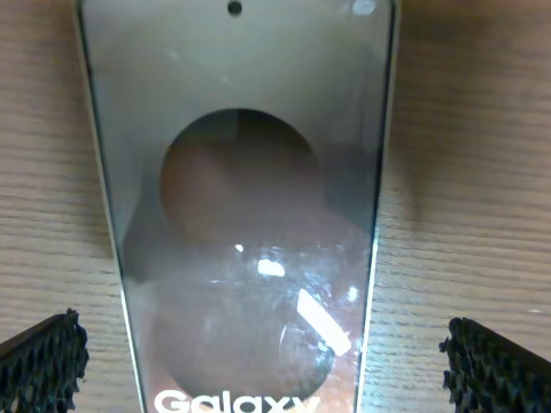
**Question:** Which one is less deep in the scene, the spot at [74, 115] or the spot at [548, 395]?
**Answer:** spot at [548, 395]

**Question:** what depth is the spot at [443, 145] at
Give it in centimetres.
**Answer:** 11.1

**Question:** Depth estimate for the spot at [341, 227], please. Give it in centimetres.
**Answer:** 10.8

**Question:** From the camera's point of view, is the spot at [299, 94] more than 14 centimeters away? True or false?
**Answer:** False.

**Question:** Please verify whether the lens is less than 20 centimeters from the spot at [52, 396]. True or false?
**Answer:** True.

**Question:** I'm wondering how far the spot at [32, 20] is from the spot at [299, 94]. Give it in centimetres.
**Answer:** 7.4

